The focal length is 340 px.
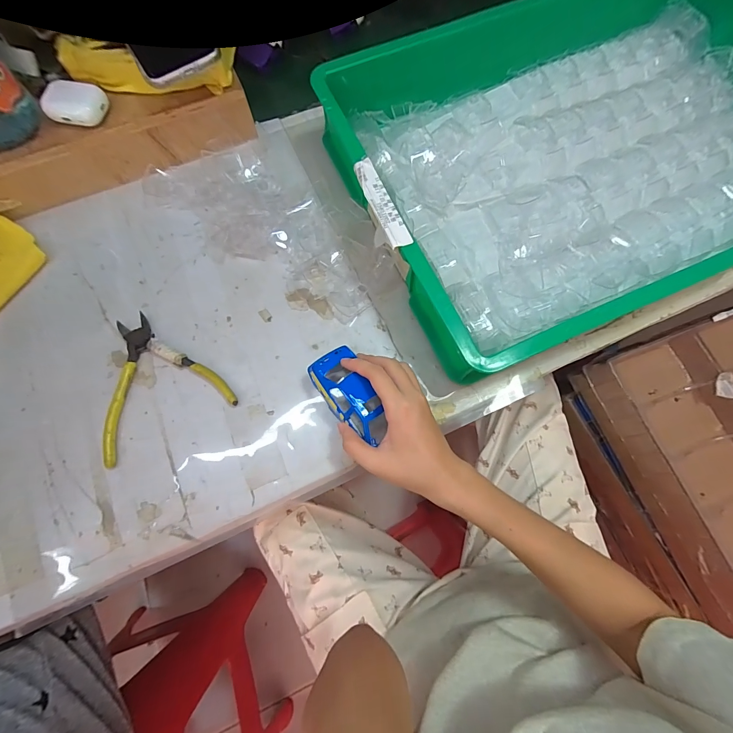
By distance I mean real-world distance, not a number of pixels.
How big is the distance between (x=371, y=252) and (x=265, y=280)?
4.87 inches

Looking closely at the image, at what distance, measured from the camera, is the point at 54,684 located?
1.318 feet

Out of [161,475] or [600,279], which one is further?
[600,279]

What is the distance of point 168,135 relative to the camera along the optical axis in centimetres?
39.4

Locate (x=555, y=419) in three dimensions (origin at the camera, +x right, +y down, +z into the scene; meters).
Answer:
(0.305, 0.086, 0.546)

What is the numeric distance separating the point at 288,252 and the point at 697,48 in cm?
60.1

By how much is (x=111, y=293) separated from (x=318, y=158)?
296mm

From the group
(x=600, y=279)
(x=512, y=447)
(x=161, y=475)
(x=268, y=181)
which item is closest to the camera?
(x=161, y=475)

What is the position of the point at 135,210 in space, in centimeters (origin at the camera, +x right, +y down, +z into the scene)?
(-27.9, -18.8, 40.9)

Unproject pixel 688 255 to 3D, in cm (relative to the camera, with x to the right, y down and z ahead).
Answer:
(36.0, -12.4, 37.8)

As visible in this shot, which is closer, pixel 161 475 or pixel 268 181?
pixel 161 475

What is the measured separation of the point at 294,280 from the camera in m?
0.39

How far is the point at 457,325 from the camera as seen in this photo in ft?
0.93

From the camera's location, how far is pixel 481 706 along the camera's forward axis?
0.30 metres

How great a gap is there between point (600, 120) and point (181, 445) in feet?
2.01

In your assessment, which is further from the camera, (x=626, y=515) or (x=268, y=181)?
(x=626, y=515)

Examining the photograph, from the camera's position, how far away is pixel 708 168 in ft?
1.32

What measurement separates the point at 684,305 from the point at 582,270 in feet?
0.44

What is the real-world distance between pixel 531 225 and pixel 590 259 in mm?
73

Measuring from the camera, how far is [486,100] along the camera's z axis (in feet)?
1.37

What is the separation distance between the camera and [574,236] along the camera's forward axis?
0.37 metres

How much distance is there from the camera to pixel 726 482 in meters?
0.51

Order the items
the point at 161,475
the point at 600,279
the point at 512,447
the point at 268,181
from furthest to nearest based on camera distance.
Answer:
the point at 512,447 → the point at 268,181 → the point at 600,279 → the point at 161,475
